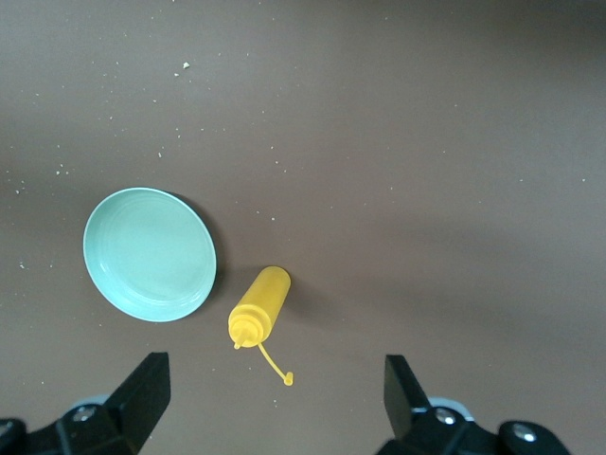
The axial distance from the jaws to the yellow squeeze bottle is 219 millimeters.
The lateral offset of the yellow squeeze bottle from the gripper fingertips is 42 millimeters left.
